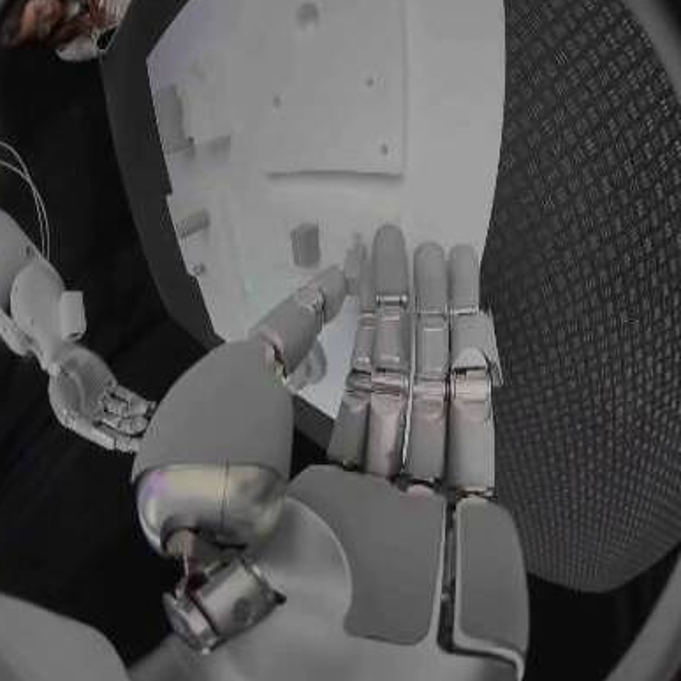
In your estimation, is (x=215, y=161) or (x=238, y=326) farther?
(x=238, y=326)

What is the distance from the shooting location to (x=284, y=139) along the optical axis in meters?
0.137

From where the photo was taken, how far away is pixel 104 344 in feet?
2.843

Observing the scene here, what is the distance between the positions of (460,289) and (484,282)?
0.134ft

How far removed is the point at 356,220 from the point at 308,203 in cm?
3.8

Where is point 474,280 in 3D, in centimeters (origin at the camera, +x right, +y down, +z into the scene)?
(6.3, -2.2, 10.2)

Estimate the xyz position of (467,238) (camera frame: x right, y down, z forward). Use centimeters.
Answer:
(7.1, -4.4, 11.8)

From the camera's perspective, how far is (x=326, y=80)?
10.5 cm

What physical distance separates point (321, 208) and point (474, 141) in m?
0.098

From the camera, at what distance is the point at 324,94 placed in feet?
0.359

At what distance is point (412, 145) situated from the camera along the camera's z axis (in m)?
0.109

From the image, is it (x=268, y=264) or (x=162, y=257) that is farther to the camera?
(x=162, y=257)

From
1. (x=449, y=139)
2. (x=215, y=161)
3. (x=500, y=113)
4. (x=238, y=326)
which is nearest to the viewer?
(x=500, y=113)

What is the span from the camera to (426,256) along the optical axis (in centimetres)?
11.0

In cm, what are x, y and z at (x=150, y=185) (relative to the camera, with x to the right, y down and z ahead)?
(-32.1, -21.3, 29.2)

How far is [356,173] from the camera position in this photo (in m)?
0.133

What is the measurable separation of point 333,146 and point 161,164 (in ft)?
1.003

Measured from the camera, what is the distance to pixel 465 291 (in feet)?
0.335

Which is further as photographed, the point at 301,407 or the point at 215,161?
the point at 301,407

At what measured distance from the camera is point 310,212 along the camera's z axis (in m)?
0.155

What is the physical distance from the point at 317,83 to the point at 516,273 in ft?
0.473

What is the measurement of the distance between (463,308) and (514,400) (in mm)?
98

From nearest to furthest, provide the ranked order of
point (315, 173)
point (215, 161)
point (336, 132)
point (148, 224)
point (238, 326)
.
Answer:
point (336, 132)
point (315, 173)
point (215, 161)
point (238, 326)
point (148, 224)
